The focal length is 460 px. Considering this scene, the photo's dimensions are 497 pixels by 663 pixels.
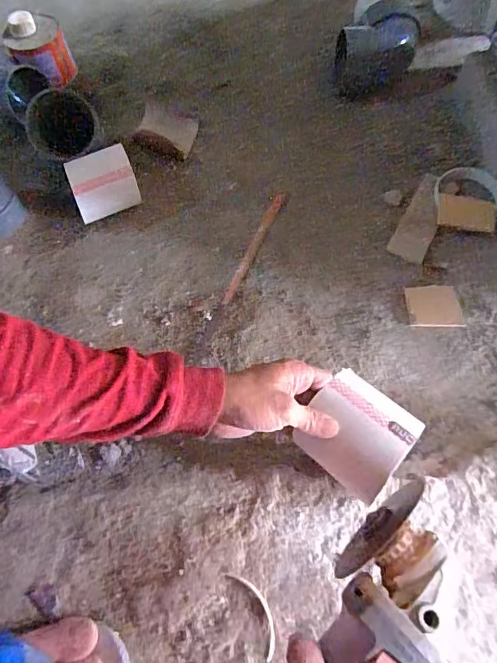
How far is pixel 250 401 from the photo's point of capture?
1.277ft

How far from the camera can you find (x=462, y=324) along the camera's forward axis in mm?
596

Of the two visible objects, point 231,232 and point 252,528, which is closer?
point 252,528

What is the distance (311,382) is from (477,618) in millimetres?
242

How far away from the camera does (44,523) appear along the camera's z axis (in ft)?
1.542

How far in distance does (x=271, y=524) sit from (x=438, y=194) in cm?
48.5

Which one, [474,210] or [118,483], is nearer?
[118,483]

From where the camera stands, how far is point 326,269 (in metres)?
0.625

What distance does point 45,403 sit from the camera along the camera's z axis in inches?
13.07

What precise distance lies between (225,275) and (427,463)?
1.036 feet

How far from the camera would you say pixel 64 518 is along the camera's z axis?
0.472 meters

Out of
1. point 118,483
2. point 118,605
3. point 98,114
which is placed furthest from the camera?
point 98,114

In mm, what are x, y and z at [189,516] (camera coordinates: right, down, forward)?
(-61, 177, 473)

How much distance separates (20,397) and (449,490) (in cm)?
40.8

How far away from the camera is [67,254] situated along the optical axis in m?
0.636

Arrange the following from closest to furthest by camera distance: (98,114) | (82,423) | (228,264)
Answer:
(82,423)
(228,264)
(98,114)

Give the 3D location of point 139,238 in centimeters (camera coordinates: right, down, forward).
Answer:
(-16.2, -14.0, 64.9)

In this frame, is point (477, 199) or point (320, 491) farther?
point (477, 199)

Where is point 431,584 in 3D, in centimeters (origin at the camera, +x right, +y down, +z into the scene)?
(11.8, 16.3, 34.1)

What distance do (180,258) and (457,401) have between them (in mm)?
383

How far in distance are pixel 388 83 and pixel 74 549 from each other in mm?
798

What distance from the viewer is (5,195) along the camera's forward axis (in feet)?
2.020

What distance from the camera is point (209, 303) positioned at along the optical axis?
598 mm
